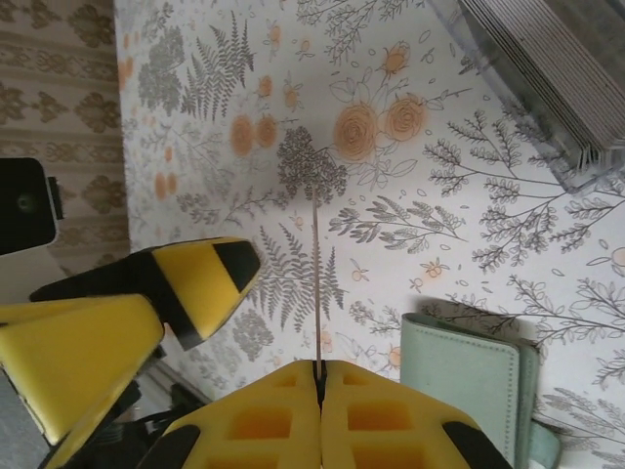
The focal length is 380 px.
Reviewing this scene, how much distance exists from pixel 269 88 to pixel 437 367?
0.264 metres

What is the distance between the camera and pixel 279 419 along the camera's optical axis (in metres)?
0.071

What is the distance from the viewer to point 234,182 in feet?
1.294

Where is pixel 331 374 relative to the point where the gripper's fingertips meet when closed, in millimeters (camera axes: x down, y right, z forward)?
(-6, 2, -12)

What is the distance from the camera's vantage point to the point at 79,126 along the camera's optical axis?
2.099 ft

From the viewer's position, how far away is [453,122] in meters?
0.221

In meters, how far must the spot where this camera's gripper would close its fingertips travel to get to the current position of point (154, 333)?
0.058

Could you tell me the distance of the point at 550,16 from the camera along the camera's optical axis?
0.181 meters

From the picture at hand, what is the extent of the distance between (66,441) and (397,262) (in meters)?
0.202

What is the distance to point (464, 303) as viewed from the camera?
227 millimetres

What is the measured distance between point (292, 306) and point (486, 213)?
194mm

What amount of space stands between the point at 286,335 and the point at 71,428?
0.263m

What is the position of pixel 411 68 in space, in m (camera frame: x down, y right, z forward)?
(-0.103, 0.060, 0.236)

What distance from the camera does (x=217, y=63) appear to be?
397 millimetres

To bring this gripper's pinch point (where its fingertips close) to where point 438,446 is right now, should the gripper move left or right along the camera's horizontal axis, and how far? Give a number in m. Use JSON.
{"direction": "right", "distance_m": 0.017}

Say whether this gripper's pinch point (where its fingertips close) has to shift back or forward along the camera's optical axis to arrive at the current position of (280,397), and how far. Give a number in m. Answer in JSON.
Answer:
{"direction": "back", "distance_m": 0.021}

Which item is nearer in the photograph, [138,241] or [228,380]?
[228,380]

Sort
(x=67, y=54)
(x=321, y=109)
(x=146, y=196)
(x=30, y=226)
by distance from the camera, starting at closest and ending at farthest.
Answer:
1. (x=30, y=226)
2. (x=321, y=109)
3. (x=146, y=196)
4. (x=67, y=54)

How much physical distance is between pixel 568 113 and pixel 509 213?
2.15 inches

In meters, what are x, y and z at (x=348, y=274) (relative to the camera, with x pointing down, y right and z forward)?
(0.030, 0.025, 0.293)

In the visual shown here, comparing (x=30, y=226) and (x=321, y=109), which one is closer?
(x=30, y=226)

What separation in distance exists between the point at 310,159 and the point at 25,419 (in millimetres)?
248

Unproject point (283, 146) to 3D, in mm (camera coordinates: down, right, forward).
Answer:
(-77, -28, 332)

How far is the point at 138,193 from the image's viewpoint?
60.3cm

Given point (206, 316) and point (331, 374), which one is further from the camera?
point (206, 316)

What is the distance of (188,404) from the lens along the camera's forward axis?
50.9 centimetres

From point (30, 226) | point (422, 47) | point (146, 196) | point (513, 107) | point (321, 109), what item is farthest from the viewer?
point (146, 196)
